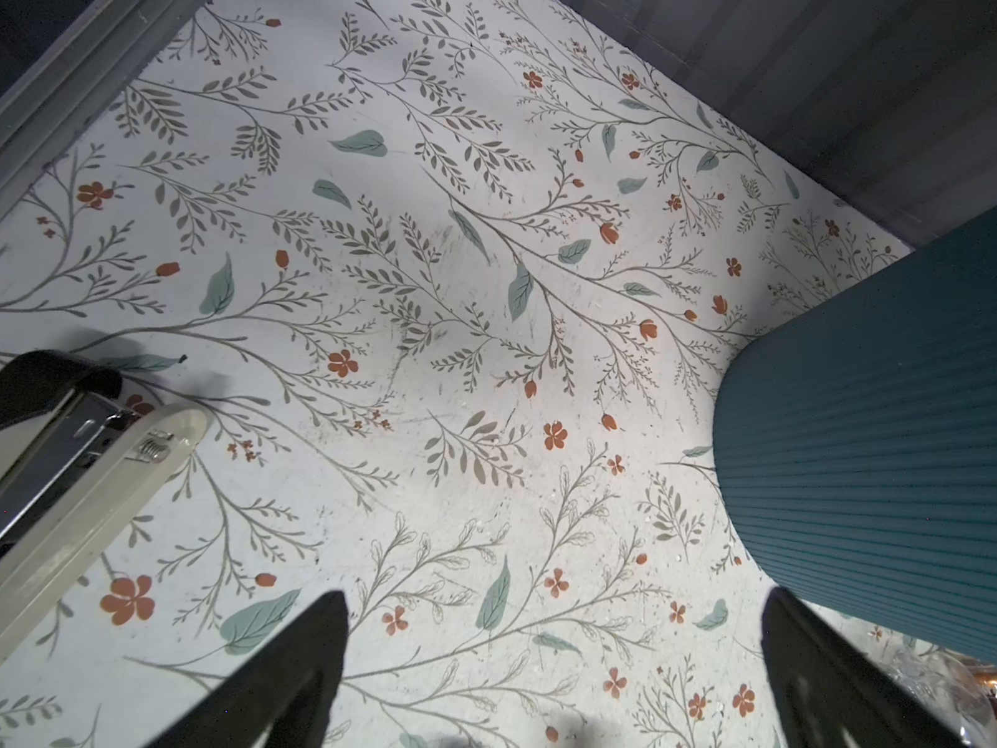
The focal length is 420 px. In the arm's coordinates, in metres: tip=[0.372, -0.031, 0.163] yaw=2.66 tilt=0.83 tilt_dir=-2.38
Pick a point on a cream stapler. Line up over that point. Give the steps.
Cream stapler: at (64, 479)
Where the gripper would land: (455, 560)
Gap right in the image ~ -0.156 m
Gap up in the image ~ 0.035 m
Image right, in the arm's axes = (cos(yaw), sin(yaw)) = (cos(2.66), sin(2.66)) = (-0.886, 0.463)
Image up, in the arm's axes = (-sin(yaw), cos(yaw)) = (-0.463, -0.886)
Move = gap right * image right + gap up * image up = -0.156 * (-0.886, 0.463) + 0.035 * (-0.463, -0.886) = (0.122, -0.103) m
New position = tip + move = (0.372, -0.031) + (0.122, -0.103) = (0.494, -0.134) m
Length of the move = sqrt(0.122**2 + (-0.103)**2) = 0.160 m
Lined up to begin with (within 0.02 m)? 0.160 >= 0.02, so no
